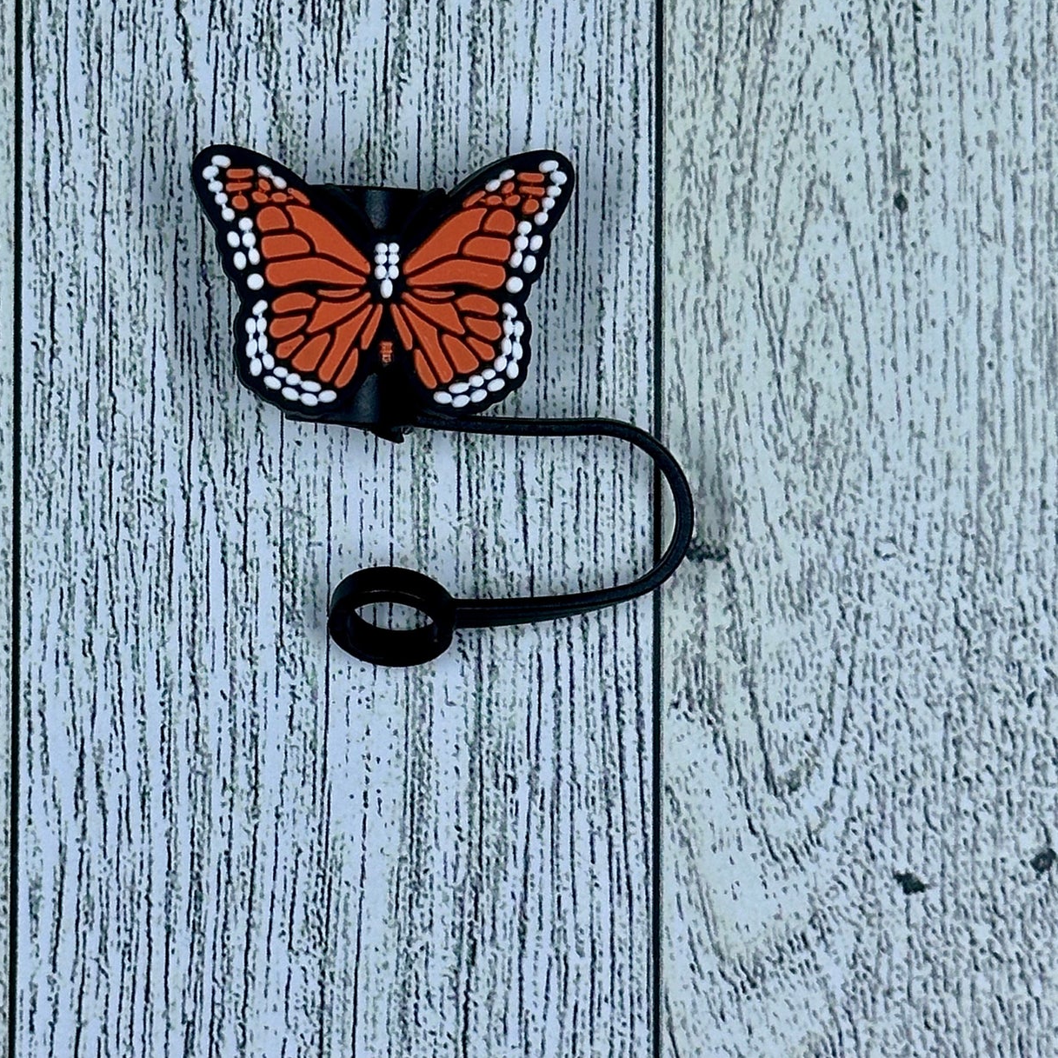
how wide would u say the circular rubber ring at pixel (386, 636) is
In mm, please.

About 11 mm across.

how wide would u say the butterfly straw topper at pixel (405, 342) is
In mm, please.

About 31 mm across.

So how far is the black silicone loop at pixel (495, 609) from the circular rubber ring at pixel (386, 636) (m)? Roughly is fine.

approx 0.01 m

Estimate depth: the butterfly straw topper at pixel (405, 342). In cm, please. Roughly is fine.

It's about 19 cm away.

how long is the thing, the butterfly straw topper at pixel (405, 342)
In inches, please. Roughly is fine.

Somewhere around 2 in.

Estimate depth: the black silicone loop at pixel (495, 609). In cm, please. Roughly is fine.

Close to 19 cm.

